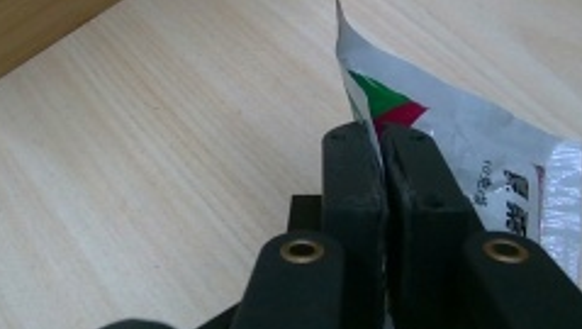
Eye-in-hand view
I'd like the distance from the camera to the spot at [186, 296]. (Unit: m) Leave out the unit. 0.132
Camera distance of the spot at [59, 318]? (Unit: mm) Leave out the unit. 134
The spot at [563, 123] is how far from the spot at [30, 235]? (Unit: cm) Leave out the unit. 14.6
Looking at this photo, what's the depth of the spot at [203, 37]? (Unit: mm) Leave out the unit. 168
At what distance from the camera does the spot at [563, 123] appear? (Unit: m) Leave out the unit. 0.139
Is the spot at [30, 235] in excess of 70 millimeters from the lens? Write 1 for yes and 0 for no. 1
